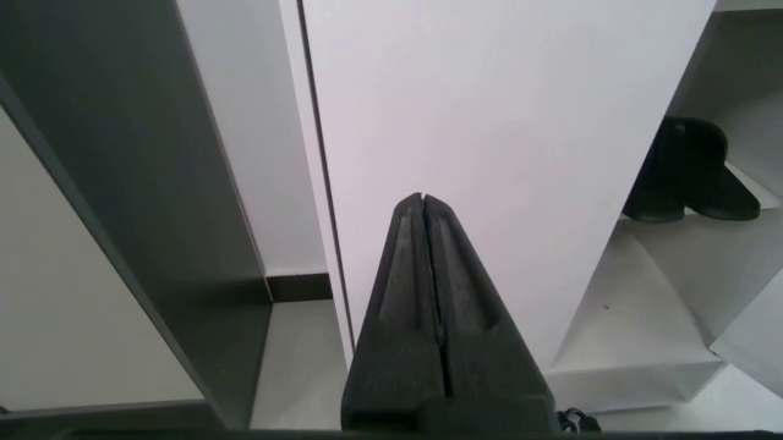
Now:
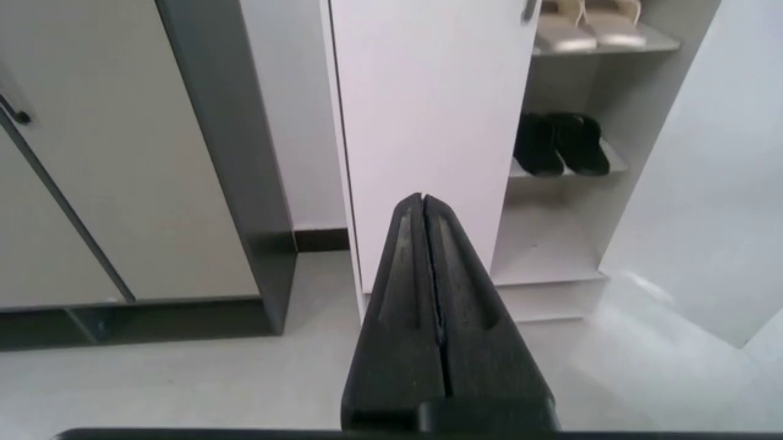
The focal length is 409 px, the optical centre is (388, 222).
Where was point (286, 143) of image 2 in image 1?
[248, 163]
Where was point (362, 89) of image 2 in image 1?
[357, 79]
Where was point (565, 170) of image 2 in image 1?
[686, 211]
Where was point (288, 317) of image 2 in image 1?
[255, 405]
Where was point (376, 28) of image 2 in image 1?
out of view
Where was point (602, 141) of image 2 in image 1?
[727, 163]
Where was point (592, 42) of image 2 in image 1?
out of view
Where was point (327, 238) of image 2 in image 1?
[309, 285]
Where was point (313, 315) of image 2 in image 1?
[291, 402]
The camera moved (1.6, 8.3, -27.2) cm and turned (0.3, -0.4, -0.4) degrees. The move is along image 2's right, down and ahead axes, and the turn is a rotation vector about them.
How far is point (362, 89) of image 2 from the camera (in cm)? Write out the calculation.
Same point in image 1: (357, 79)
Lens distortion: small
Without the rotation = (357, 79) rotated by (-0.3, 0.4, 0.4) degrees = (361, 81)
Parallax in y = 81 − 89 = -8 px, too small to triangulate
Estimated depth ≈ 52.4 cm
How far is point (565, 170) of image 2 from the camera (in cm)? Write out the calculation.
Same point in image 1: (686, 211)
Lens distortion: small
Without the rotation = (686, 211) rotated by (-0.3, 0.4, 0.4) degrees = (690, 215)
Parallax in x = 690 − 565 = 125 px
Pixels from centre = 690 − 388 = 302 px
Depth = (focal length × move right − pixels from centre × move ahead) ÷ parallax = (409 × 1.6 − 302 × (-27.2)) ÷ 125 = (654.4 − (-8214.4)) ÷ 125 = 8868.8 ÷ 125 = 71.0 cm
